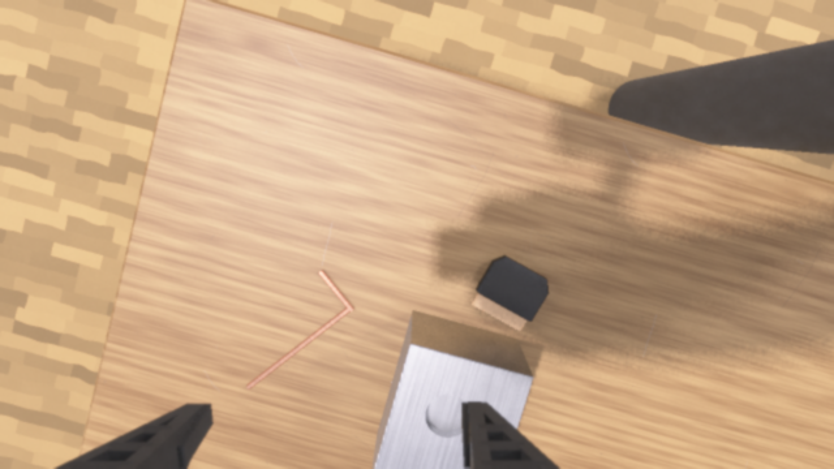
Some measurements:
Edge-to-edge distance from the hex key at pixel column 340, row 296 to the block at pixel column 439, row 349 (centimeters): 3.2
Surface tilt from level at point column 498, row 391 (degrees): 0
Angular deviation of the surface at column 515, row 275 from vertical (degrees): 86
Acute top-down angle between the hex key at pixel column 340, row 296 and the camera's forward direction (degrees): 48
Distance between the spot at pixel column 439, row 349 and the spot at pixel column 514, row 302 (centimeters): 6.9
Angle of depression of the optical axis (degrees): 81
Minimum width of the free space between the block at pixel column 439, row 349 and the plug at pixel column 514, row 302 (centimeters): 0.6
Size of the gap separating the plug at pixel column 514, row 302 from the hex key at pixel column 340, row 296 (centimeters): 6.6
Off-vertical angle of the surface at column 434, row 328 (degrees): 0
